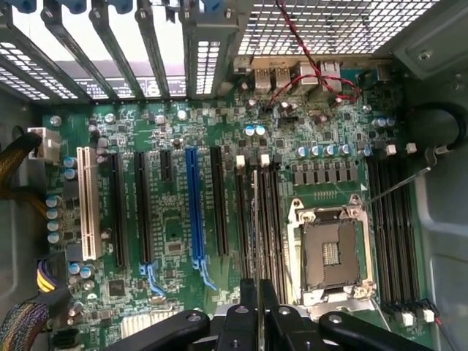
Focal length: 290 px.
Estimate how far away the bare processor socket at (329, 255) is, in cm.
27.3
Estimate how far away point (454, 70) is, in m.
0.207
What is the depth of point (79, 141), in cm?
23.1
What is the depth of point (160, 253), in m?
0.236
